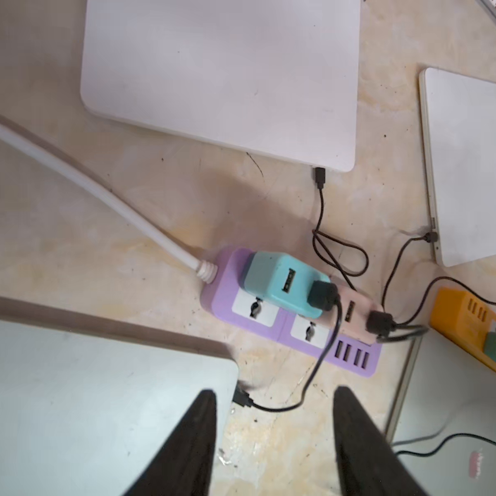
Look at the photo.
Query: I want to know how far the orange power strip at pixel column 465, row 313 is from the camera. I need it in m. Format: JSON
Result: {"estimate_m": 0.300}
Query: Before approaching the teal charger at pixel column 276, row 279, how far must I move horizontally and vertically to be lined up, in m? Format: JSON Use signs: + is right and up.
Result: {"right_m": 0.003, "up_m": 0.005}
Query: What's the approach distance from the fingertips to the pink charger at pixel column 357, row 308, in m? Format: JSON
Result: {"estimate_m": 0.076}
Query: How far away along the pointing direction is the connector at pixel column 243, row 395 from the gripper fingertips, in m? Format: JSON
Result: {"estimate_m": 0.076}
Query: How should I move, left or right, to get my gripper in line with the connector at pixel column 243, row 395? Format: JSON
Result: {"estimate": "left"}
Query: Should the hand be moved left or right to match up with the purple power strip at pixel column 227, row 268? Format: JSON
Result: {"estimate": "left"}
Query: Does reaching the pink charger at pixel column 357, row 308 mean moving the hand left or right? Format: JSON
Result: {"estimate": "right"}
